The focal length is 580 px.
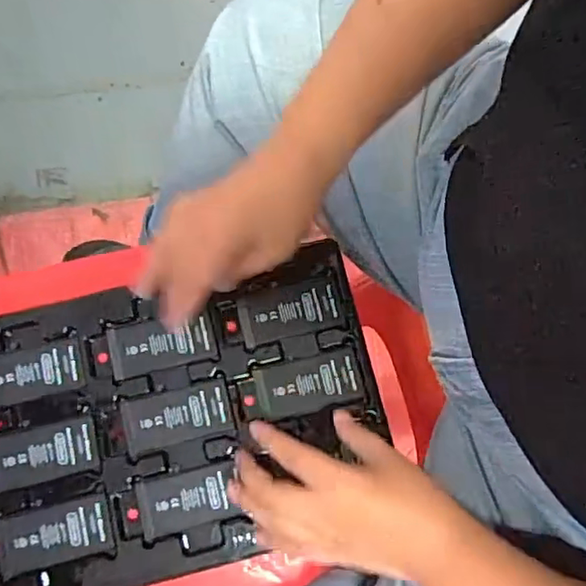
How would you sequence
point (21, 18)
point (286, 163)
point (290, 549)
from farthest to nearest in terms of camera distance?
point (21, 18)
point (290, 549)
point (286, 163)

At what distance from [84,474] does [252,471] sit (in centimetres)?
14.1

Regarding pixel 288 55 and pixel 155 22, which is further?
pixel 155 22

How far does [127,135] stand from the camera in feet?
3.43

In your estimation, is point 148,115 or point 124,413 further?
point 148,115

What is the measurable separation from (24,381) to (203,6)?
918 millimetres

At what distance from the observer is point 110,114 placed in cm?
104.5

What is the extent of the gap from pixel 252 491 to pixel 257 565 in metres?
0.08

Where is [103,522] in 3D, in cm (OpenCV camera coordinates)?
(-14.4, 17.5, 44.1)

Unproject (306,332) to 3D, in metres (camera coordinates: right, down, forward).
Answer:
(0.011, 0.033, 0.478)

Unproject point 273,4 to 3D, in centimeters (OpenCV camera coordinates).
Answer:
(-1.7, -25.2, 50.6)

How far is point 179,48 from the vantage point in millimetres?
1101

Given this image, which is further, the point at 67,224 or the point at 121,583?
the point at 67,224

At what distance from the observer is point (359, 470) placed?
1.210ft

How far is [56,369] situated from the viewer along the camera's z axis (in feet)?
1.53

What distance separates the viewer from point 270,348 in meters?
0.47

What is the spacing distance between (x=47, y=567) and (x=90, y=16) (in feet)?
3.31

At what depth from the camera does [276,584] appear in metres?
0.44

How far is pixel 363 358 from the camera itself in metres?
0.48

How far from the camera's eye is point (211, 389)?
46.6 cm

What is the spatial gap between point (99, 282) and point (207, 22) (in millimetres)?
815

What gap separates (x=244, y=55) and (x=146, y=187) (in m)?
0.57

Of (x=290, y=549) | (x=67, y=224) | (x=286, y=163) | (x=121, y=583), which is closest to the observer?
(x=286, y=163)
